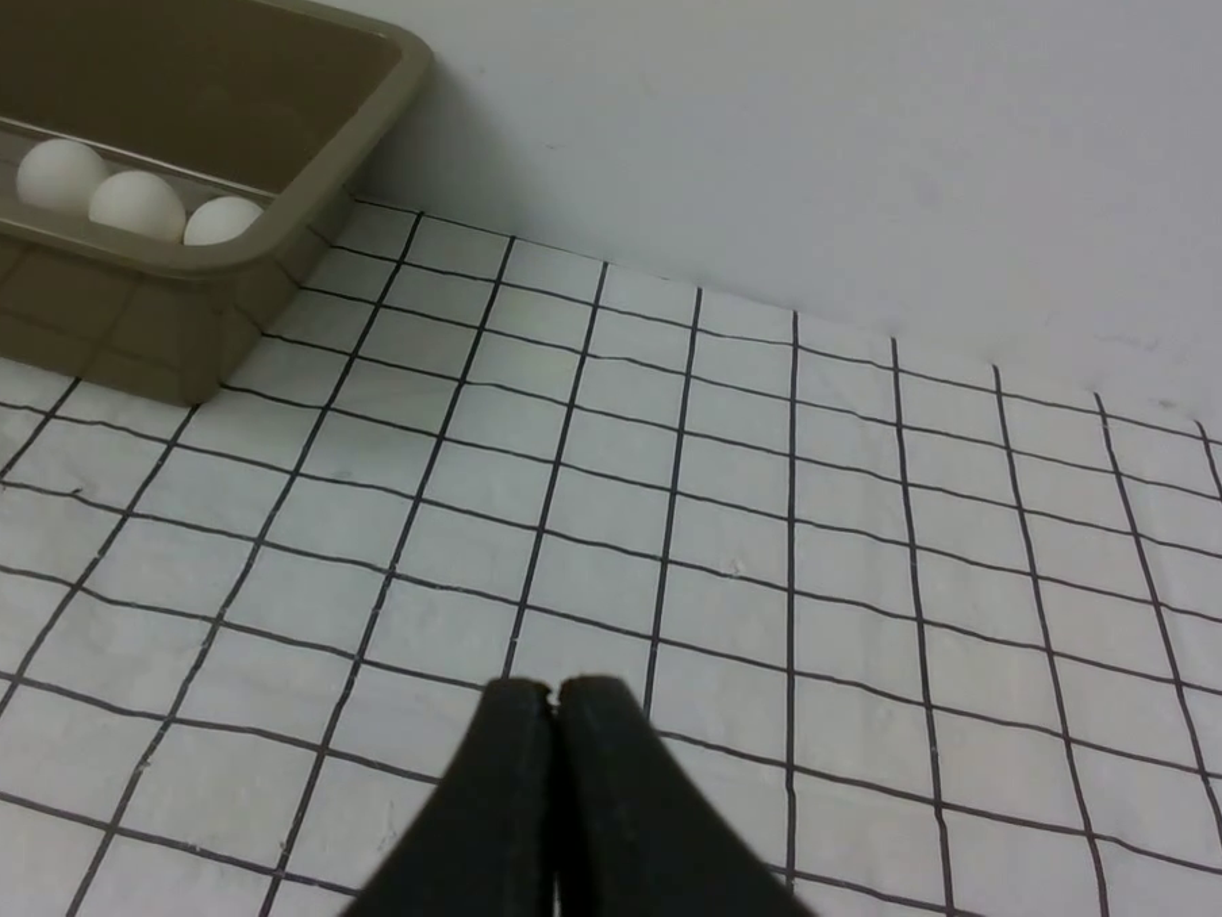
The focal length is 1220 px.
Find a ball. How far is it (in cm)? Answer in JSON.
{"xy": [64, 171], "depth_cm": 52.4}
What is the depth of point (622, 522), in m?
0.471
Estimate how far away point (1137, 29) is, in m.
0.483
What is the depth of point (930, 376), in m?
0.578
